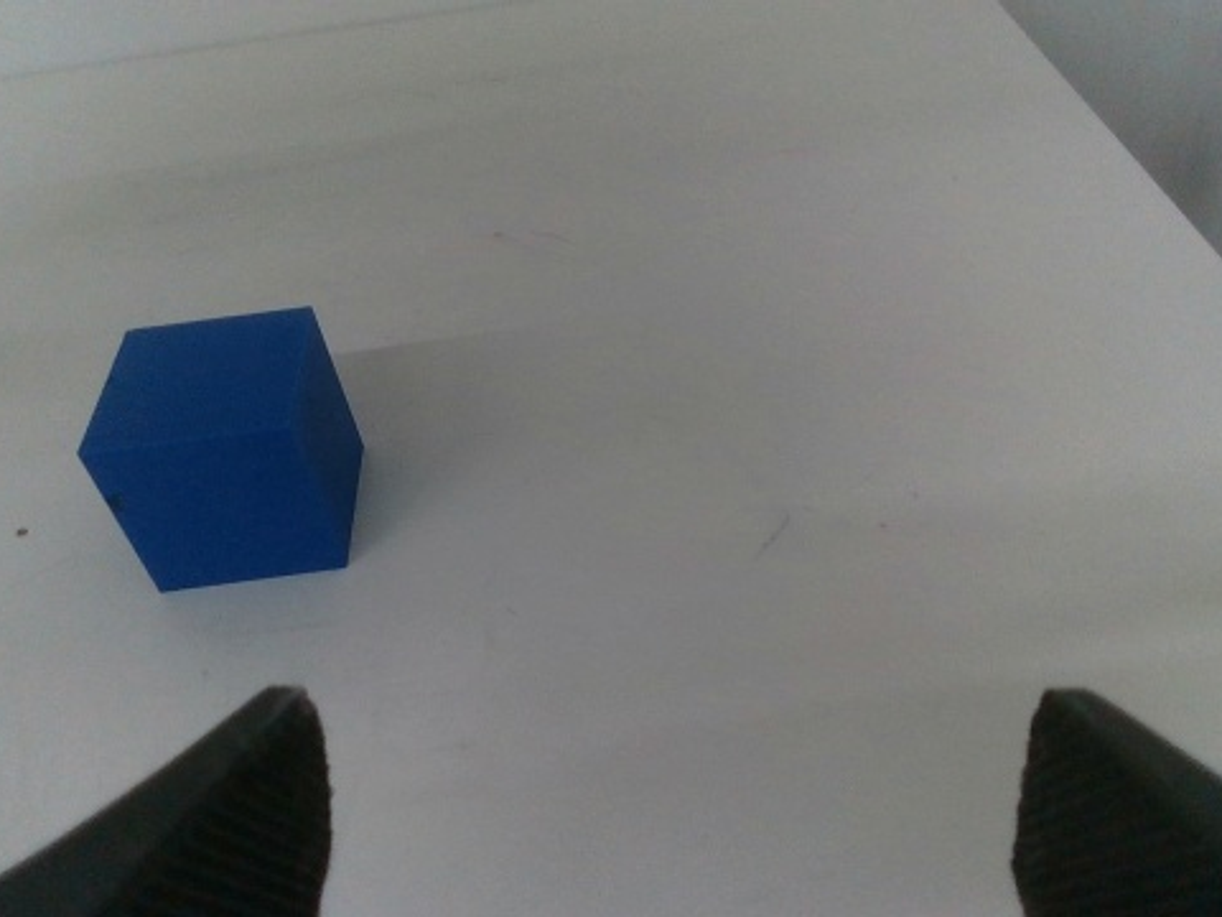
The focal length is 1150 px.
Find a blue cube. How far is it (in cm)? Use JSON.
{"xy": [222, 441], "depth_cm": 27.5}
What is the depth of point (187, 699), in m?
0.28
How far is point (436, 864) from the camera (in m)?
0.24
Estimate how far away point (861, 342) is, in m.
0.36
